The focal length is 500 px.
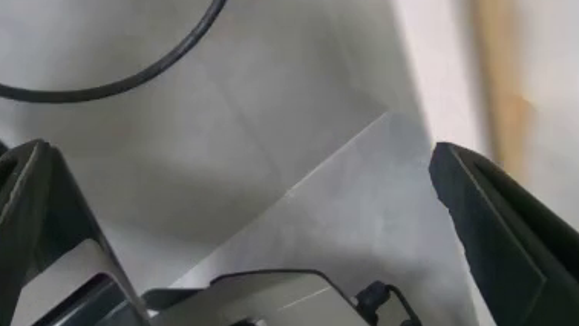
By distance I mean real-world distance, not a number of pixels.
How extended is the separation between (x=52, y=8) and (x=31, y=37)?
51mm

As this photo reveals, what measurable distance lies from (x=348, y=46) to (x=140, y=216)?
0.48 metres

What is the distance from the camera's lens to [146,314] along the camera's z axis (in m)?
0.47

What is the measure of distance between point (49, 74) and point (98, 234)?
314mm

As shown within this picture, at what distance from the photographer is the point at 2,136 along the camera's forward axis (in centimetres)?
68.3

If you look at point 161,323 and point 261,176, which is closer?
point 161,323

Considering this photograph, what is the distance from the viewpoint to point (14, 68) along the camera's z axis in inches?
25.71

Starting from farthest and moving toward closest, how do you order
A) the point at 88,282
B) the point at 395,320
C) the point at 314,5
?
the point at 314,5
the point at 395,320
the point at 88,282

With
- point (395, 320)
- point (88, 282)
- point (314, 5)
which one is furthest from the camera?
point (314, 5)

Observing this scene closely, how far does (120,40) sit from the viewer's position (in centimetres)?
70.6

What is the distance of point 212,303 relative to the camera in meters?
0.69

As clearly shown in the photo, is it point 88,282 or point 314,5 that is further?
point 314,5

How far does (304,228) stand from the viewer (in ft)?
3.10

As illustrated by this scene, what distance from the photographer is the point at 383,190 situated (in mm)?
911

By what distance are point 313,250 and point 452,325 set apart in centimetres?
26.1

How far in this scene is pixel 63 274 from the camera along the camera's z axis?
470mm

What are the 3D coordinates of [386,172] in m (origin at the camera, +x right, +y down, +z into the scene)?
(0.170, 0.017, 0.939)

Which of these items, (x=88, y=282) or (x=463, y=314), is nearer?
(x=88, y=282)

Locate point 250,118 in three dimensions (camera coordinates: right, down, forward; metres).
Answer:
(-0.071, -0.079, 0.894)

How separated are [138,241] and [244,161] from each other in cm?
25.6

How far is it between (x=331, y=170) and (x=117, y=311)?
601mm

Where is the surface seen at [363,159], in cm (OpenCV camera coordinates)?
(13.6, -0.5, 98.1)

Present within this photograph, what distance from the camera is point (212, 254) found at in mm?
1032
